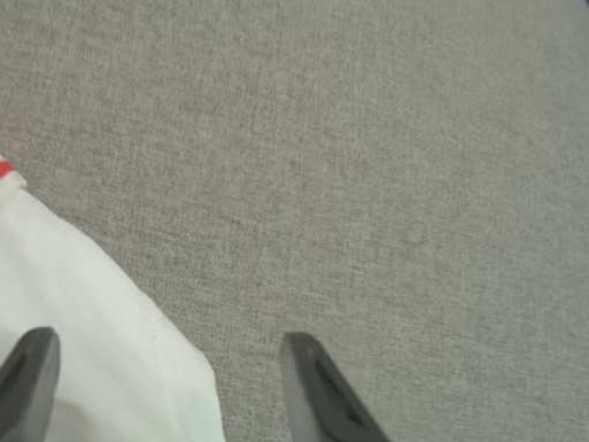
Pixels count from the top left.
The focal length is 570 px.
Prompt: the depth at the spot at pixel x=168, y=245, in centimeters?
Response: 16.8 cm

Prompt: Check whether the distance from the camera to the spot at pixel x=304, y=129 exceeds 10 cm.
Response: yes

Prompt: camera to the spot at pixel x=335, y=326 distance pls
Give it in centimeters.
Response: 19.1 cm

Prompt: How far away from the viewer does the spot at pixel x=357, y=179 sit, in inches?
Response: 8.6 in

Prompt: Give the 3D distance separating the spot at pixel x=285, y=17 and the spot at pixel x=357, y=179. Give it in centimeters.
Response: 6.9 cm

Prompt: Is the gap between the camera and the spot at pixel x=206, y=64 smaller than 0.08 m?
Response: no

